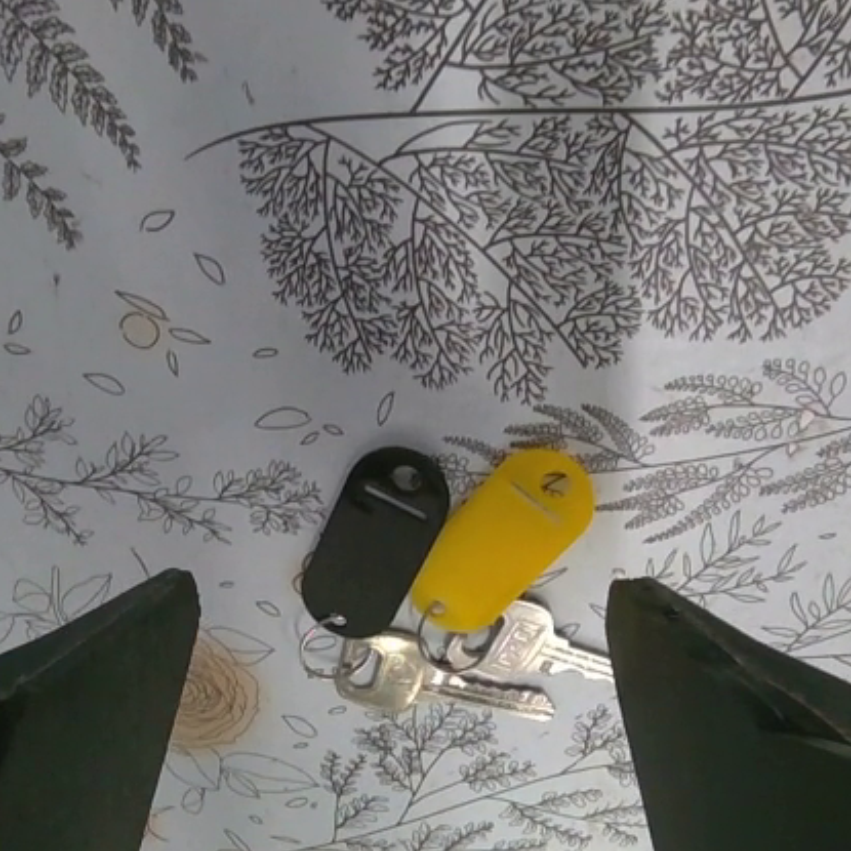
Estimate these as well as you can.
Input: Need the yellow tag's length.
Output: ~4.7 centimeters
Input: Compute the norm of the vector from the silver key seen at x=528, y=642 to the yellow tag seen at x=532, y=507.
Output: ~3.7 centimeters
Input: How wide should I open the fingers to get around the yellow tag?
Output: ~2.2 centimeters
